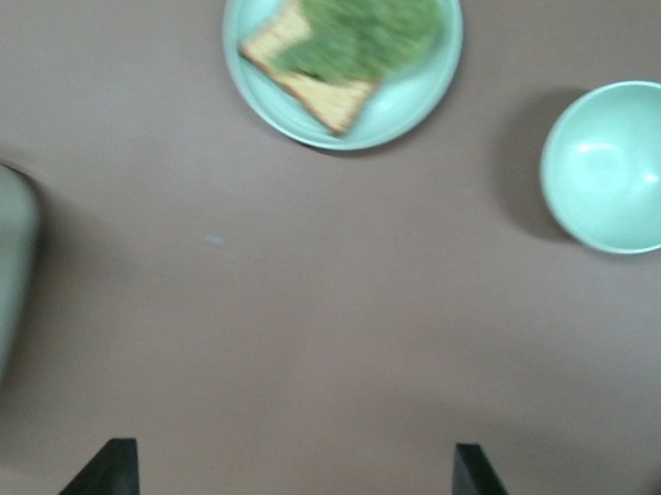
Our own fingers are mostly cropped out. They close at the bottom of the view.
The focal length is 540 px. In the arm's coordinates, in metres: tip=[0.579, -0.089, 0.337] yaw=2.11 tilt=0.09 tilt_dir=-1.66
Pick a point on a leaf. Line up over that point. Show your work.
Leaf: pixel (342, 37)
Where the gripper would land: (345, 324)
Gap right in the picture: about 0.005 m
Gap up in the picture: about 0.243 m
Picture right, in the arm's axes = (cos(yaw), sin(yaw)) = (cos(2.11), sin(2.11)) = (-0.513, 0.858)
Picture up, in the arm's axes = (-sin(yaw), cos(yaw)) = (-0.858, -0.513)
Move = gap right * picture right + gap up * picture up = 0.005 * (-0.513, 0.858) + 0.243 * (-0.858, -0.513) = (-0.211, -0.120) m
New position = tip + move = (0.579, -0.089) + (-0.211, -0.120) = (0.368, -0.209) m
Distance to move = sqrt((-0.211)^2 + (-0.120)^2) = 0.243 m
Lined up already (within 0.02 m)? 0.243 >= 0.02, so no
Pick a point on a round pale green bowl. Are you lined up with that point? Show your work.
Round pale green bowl: pixel (631, 166)
Where the gripper would land: (345, 324)
Gap right in the picture: about 0.249 m
Gap up in the picture: about 0.136 m
Picture right, in the arm's axes = (cos(yaw), sin(yaw)) = (cos(2.11), sin(2.11)) = (-0.513, 0.858)
Picture up, in the arm's axes = (-sin(yaw), cos(yaw)) = (-0.858, -0.513)
Move = gap right * picture right + gap up * picture up = 0.249 * (-0.513, 0.858) + 0.136 * (-0.858, -0.513) = (-0.244, 0.144) m
New position = tip + move = (0.579, -0.089) + (-0.244, 0.144) = (0.335, 0.055) m
Distance to move = sqrt((-0.244)^2 + 0.144^2) = 0.283 m
Lined up (within 0.02 m)? 0.283 >= 0.02, so no
